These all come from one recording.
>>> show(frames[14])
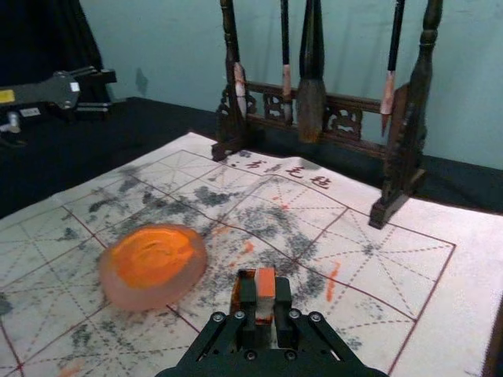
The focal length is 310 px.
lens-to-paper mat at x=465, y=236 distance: 10.7 inches
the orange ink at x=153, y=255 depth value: 11.2 inches
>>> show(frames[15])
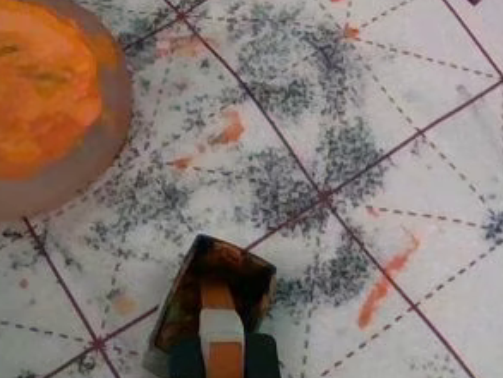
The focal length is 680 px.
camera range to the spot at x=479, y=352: 9.6 inches
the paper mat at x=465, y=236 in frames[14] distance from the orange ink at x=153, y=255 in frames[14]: 11.0 inches
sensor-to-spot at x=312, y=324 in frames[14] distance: 5.1 inches
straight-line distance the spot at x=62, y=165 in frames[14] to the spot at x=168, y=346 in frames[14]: 16.1 inches
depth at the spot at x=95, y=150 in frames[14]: 21.6 inches
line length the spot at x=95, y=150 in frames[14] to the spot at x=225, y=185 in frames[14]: 11.5 inches
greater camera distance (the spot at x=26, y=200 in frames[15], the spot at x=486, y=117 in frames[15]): The spot at x=486, y=117 in frames[15]
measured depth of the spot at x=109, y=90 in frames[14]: 37.8 inches
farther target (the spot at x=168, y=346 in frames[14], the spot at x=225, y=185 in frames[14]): The spot at x=225, y=185 in frames[14]
